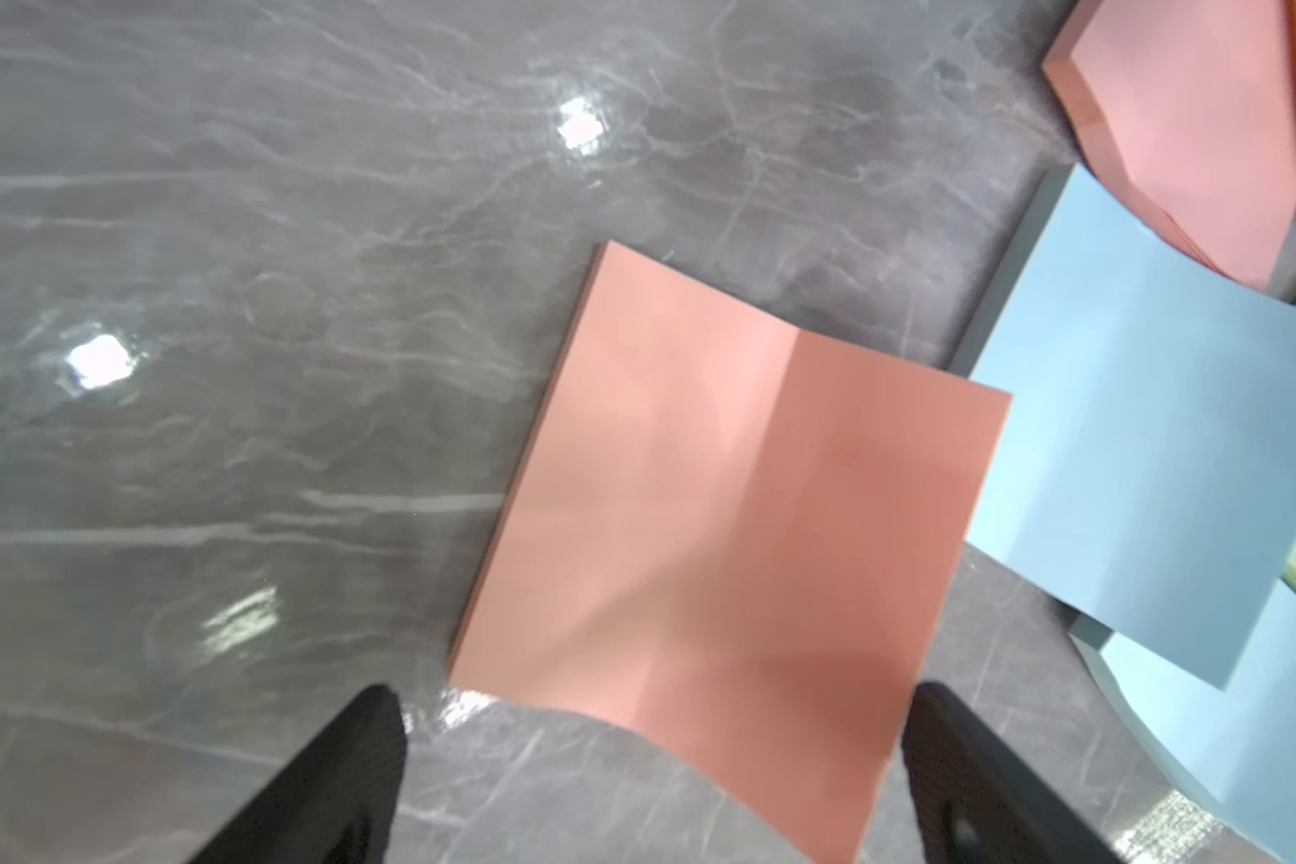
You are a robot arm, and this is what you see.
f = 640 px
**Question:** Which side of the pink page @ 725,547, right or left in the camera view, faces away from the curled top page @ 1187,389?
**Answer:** left

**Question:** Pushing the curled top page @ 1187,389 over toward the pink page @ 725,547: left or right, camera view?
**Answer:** left

